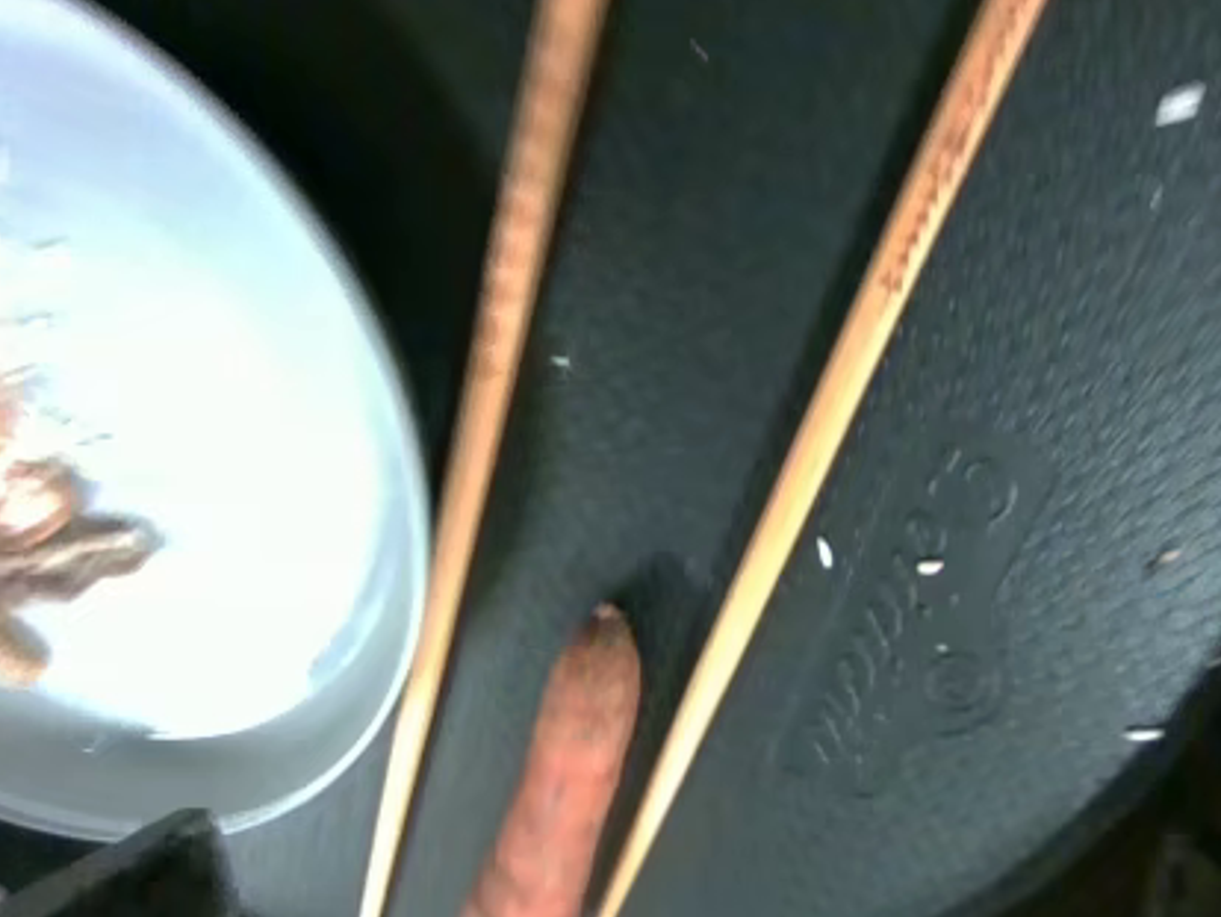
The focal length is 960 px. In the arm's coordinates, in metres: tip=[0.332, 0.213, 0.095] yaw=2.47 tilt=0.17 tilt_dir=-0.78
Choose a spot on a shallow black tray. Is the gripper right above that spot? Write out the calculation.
Shallow black tray: pixel (1192, 499)
Where the gripper would land: (764, 495)
Gap right in the image ~ 0.077 m
Gap up in the image ~ 0.005 m
Image right, in the arm's axes = (cos(yaw), sin(yaw)) = (cos(2.47), sin(2.47)) = (-0.783, 0.622)
Image up, in the arm's axes = (-sin(yaw), cos(yaw)) = (-0.622, -0.783)
Move = gap right * image right + gap up * image up = 0.077 * (-0.783, 0.622) + 0.005 * (-0.622, -0.783) = (-0.063, 0.044) m
Target = tip + move = (0.332, 0.213) + (-0.063, 0.044) = (0.269, 0.257) m
Distance to move = sqrt((-0.063)**2 + 0.044**2) = 0.077 m
Lined up (within 0.02 m)? 0.077 >= 0.02, so no
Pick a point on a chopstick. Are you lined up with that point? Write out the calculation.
Chopstick: pixel (747, 602)
Where the gripper would land: (764, 495)
Gap right in the image ~ -0.003 m
Gap up in the image ~ -0.024 m
Image right, in the arm's axes = (cos(yaw), sin(yaw)) = (cos(2.47), sin(2.47)) = (-0.783, 0.622)
Image up, in the arm's axes = (-sin(yaw), cos(yaw)) = (-0.622, -0.783)
Move = gap right * image right + gap up * image up = -0.003 * (-0.783, 0.622) + (-0.024) * (-0.622, -0.783) = (0.017, 0.017) m
Target = tip + move = (0.332, 0.213) + (0.017, 0.017) = (0.349, 0.230) m
Distance to move = sqrt(0.017**2 + 0.017**2) = 0.024 m
Lined up (within 0.02 m)? 0.024 >= 0.02, so no
